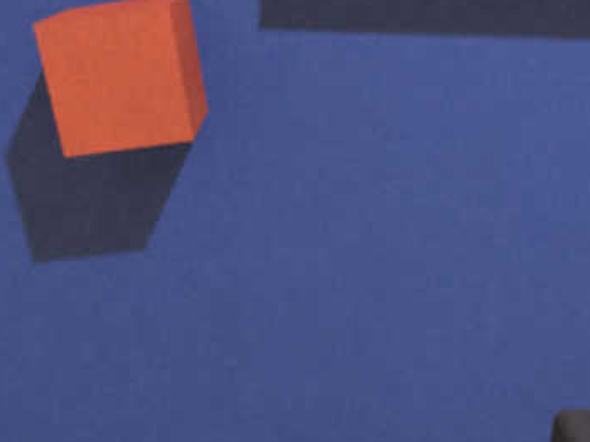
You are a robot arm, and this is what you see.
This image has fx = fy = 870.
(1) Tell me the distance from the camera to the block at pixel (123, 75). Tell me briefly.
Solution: About 14.3 cm.
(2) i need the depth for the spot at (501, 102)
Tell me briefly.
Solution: Approximately 16.6 cm.
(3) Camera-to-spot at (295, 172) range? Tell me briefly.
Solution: Somewhere near 17.1 cm.
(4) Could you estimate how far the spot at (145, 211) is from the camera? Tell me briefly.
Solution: Around 17.5 cm.
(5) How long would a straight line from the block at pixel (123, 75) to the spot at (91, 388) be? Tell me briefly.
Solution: Best guess: 7.8 cm.
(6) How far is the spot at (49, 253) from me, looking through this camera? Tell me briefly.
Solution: 17.8 cm or so.
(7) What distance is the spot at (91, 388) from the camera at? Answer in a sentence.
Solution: It's 18.9 cm away.
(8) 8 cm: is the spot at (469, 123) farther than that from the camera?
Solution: Yes.
